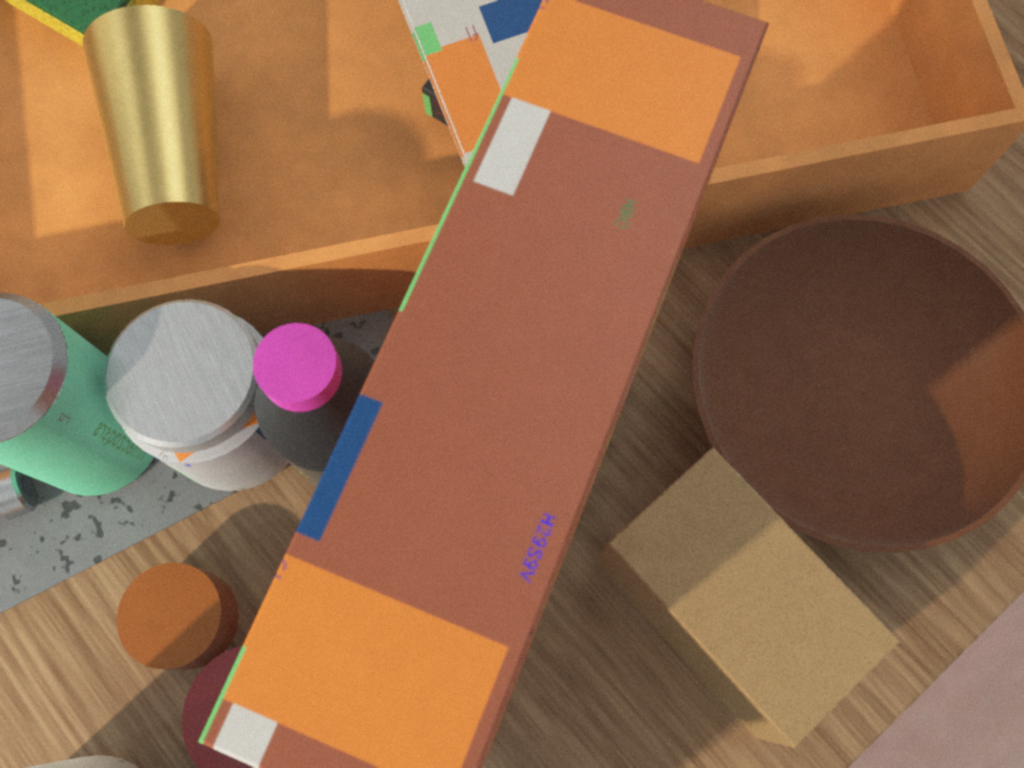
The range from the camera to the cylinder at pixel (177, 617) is 468mm.
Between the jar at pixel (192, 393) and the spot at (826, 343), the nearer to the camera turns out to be the jar at pixel (192, 393).
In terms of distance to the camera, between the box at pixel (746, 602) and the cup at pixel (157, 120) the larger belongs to the cup.
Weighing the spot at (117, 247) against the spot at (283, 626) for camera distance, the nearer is the spot at (283, 626).
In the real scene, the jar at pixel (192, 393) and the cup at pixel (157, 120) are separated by 160mm, point to point.
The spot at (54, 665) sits 493mm from the camera.
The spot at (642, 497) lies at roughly 514mm from the camera.
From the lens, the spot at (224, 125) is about 571mm away.
